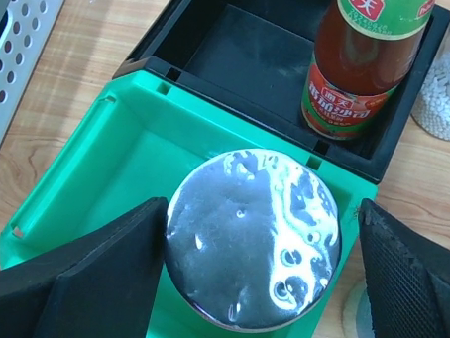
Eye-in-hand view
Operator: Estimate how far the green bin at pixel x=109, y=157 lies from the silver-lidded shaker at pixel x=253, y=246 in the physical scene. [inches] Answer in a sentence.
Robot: The actual distance between the silver-lidded shaker at pixel x=253, y=246 and the green bin at pixel x=109, y=157 is close to 7 inches.
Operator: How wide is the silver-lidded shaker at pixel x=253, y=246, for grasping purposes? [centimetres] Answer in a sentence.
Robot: Measured across, the silver-lidded shaker at pixel x=253, y=246 comes to 5 centimetres.
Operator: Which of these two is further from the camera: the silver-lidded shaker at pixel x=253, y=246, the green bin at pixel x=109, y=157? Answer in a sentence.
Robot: Comparing the green bin at pixel x=109, y=157 and the silver-lidded shaker at pixel x=253, y=246, the more distant object is the green bin.
